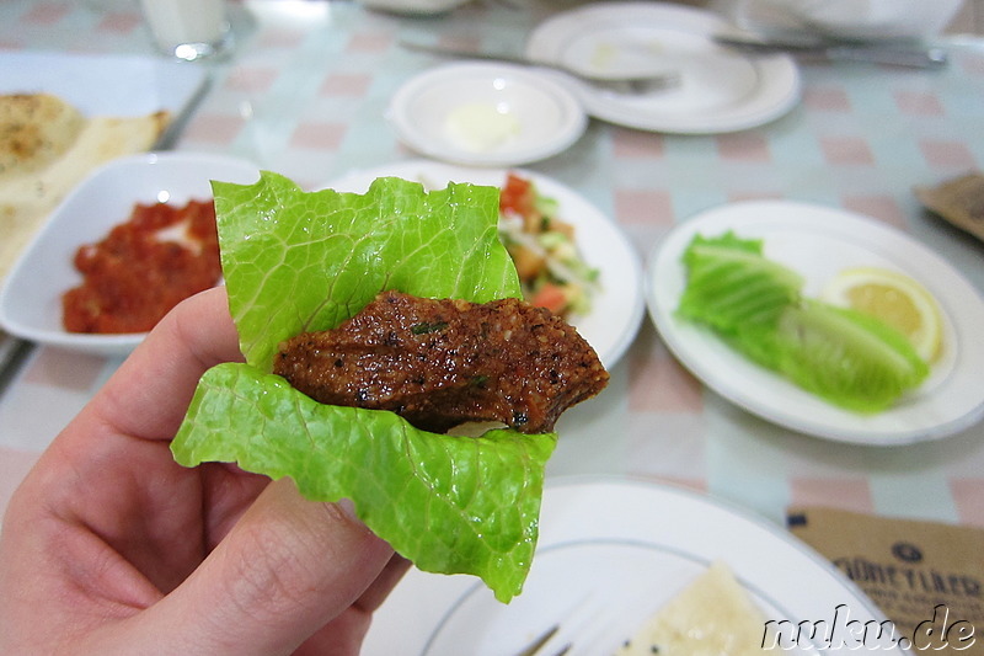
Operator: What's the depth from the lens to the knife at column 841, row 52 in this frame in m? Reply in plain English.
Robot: About 0.53 metres from the camera.
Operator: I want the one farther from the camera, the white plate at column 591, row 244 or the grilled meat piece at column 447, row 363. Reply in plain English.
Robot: The white plate, it's more distant.
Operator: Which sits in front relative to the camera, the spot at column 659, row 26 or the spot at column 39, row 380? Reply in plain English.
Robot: That would be the spot at column 39, row 380.
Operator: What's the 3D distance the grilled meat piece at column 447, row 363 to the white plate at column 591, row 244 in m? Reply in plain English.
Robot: Estimated: 0.20 metres.
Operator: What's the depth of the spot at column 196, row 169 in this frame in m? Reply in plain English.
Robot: Somewhere near 0.43 metres.
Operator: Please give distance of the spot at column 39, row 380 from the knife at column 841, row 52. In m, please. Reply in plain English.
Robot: roughly 0.53 metres
